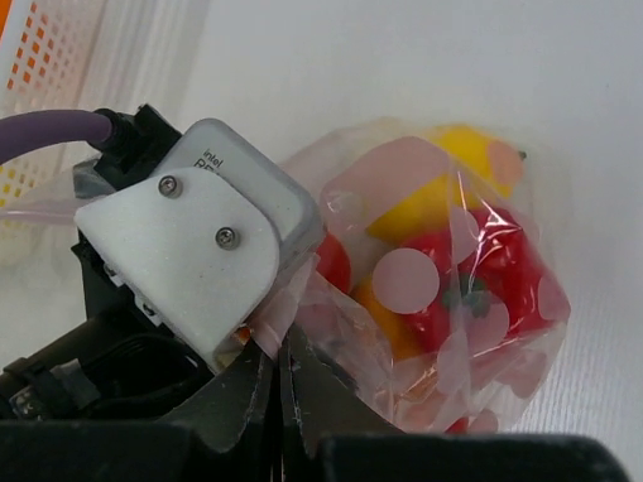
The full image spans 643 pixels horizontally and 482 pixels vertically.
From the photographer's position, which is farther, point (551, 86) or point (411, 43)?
point (411, 43)

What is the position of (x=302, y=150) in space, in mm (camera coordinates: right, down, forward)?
(-14, -62, 346)

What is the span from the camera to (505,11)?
0.336 m

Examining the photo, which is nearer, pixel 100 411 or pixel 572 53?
pixel 100 411

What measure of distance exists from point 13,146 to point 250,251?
52 millimetres

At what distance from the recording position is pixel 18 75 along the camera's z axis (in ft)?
0.976

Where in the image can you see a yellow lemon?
(459, 157)

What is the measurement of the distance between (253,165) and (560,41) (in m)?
0.287

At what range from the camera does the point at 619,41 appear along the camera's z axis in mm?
319

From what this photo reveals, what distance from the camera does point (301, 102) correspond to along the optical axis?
13.95 inches

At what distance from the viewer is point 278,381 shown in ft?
0.321

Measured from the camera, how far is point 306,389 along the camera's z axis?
0.093 meters

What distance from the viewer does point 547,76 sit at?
0.323 meters

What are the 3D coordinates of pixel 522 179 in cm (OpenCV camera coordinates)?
(12.3, -3.8, 31.4)

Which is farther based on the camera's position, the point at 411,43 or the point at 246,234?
the point at 411,43

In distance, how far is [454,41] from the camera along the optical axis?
340mm

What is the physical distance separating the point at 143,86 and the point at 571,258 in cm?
32.7

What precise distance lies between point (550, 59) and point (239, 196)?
28.5 centimetres
